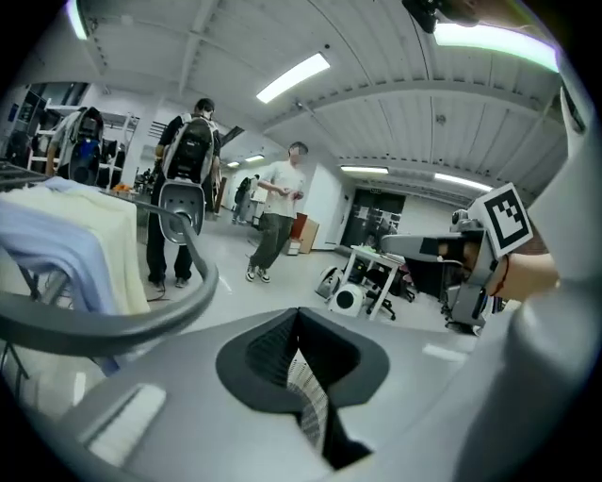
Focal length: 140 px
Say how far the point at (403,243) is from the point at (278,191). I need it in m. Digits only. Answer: 1.38
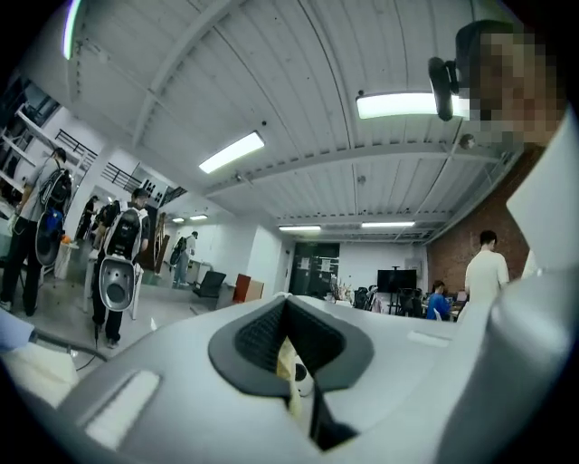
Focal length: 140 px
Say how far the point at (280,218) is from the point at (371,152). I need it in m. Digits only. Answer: 3.31
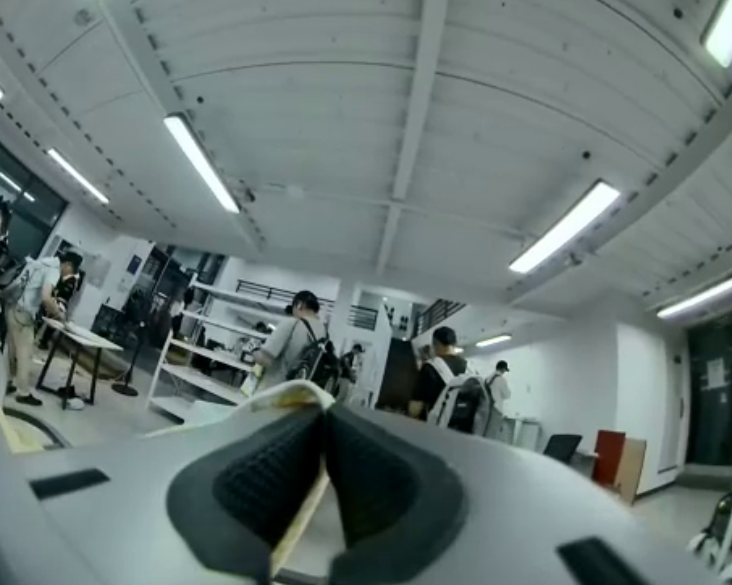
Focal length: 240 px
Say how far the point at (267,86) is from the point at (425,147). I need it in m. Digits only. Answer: 1.26
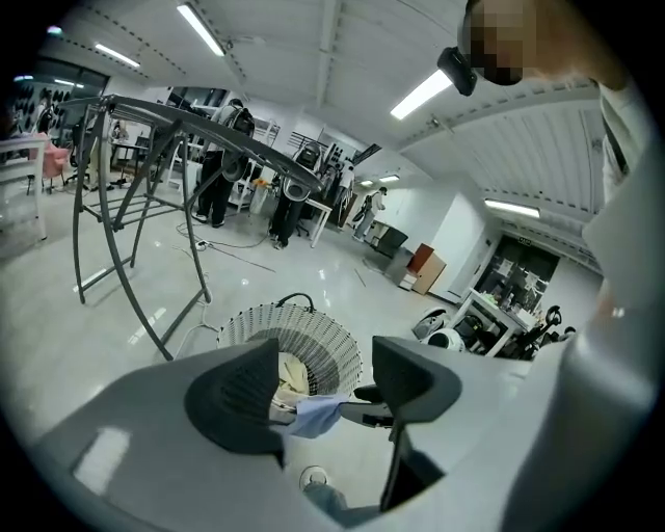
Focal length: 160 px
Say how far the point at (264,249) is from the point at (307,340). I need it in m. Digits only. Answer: 1.50
